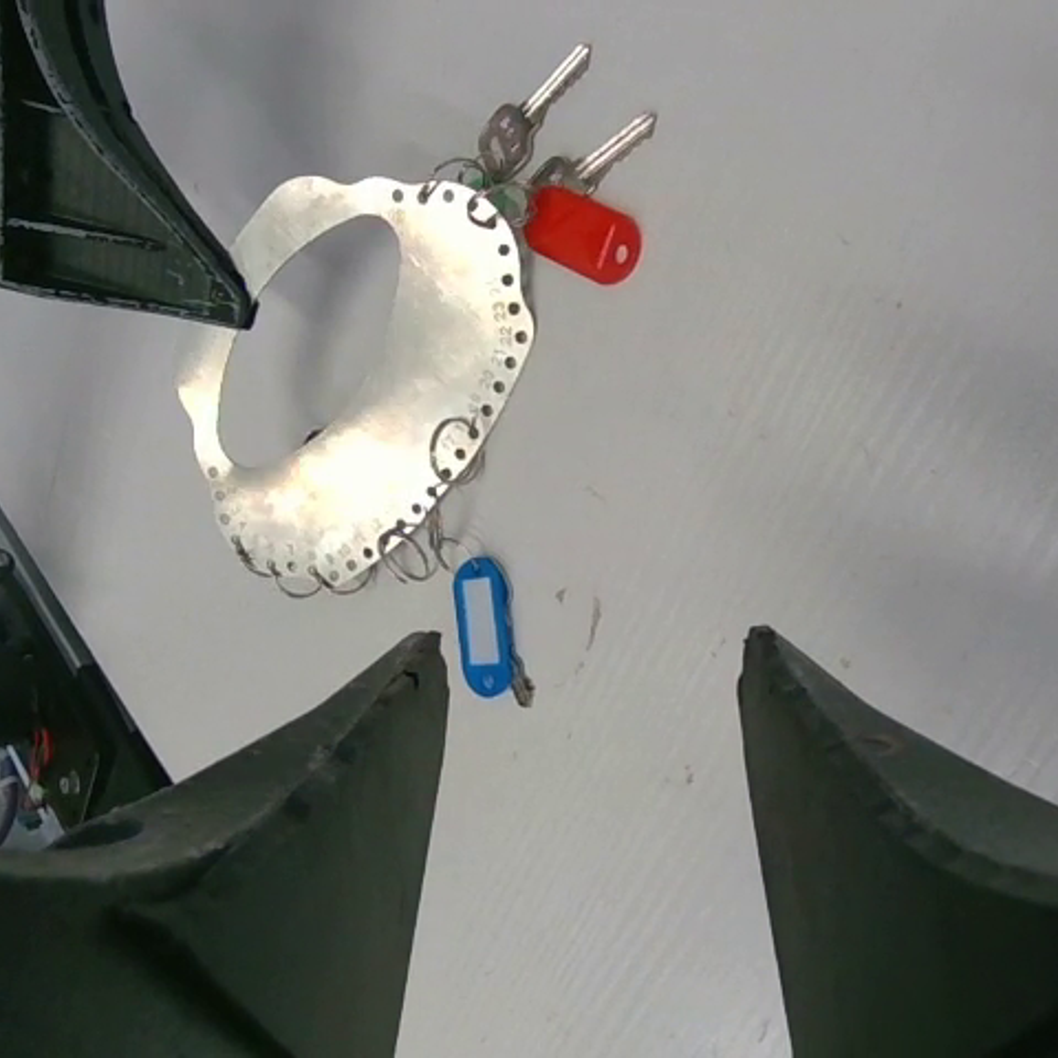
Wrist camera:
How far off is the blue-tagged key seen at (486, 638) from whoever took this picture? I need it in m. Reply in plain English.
In this image, the depth of the blue-tagged key seen at (486, 638) is roughly 0.334 m.
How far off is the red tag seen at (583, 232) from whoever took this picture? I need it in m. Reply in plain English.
In this image, the depth of the red tag seen at (583, 232) is roughly 0.301 m.
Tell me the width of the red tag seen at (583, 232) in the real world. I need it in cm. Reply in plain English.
To grasp the red tag seen at (583, 232), the gripper must open about 2.2 cm.
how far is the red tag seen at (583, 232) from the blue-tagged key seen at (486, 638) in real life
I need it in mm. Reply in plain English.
The straight-line distance between the blue-tagged key seen at (486, 638) and the red tag seen at (583, 232) is 140 mm.
